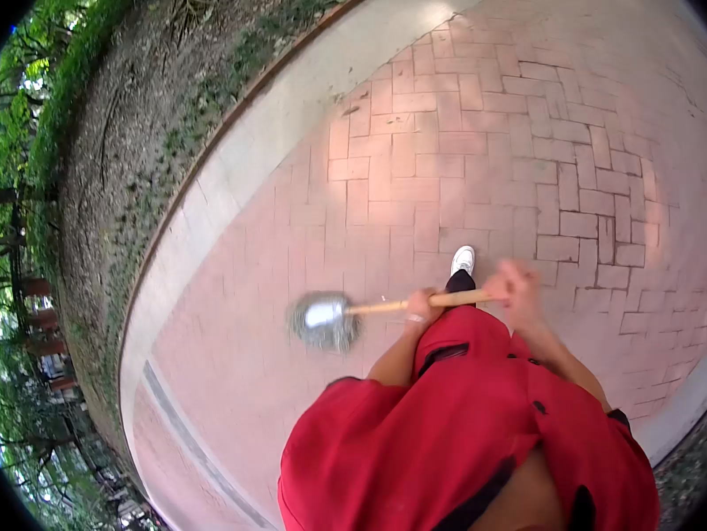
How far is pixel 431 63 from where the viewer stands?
1093 millimetres

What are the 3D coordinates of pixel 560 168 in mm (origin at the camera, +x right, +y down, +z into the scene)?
(967, -452, 944)

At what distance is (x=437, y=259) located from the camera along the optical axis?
120.2cm

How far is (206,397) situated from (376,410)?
2.319m

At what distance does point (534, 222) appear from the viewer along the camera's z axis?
40.60 inches

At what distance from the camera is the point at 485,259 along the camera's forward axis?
1.134m

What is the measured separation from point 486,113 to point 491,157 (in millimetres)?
229

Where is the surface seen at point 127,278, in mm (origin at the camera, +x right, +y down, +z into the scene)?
(-2505, 161, 2246)

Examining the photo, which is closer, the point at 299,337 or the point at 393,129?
the point at 393,129

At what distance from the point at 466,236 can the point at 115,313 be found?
3.937m

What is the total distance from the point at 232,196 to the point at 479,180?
4.859 feet

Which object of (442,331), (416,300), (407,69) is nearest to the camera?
(442,331)

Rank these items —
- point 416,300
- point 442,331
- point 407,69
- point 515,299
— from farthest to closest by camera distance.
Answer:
point 407,69, point 416,300, point 442,331, point 515,299

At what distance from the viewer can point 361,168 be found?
1302 mm

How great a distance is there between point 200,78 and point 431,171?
2.043m

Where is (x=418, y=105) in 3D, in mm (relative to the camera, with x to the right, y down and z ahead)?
(314, -783, 1148)

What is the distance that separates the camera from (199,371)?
190.3 centimetres

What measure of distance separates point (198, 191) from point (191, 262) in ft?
1.765

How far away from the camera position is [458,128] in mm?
1103

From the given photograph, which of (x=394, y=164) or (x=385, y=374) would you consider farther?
(x=394, y=164)

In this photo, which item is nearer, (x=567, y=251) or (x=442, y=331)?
(x=442, y=331)

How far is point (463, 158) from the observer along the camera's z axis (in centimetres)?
111.5

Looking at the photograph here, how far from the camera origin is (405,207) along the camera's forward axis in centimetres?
124.2
